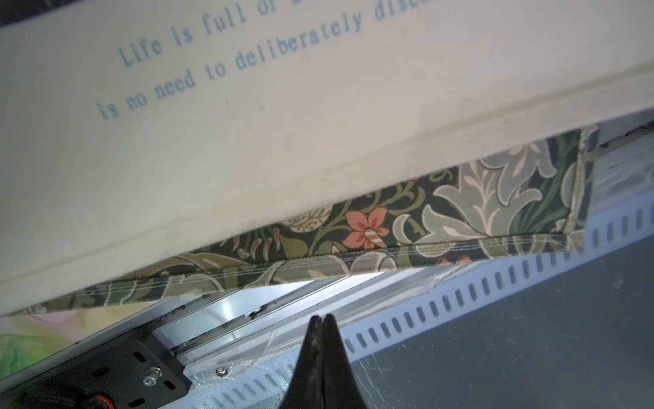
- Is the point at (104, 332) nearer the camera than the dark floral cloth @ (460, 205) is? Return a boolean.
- false
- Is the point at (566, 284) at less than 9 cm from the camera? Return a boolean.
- false
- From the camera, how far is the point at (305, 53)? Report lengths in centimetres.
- 8.2 cm
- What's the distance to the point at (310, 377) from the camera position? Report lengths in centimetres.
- 6.4 cm
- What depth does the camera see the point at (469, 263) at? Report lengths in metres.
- 0.177 m
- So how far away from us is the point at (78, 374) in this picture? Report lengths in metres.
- 0.175 m
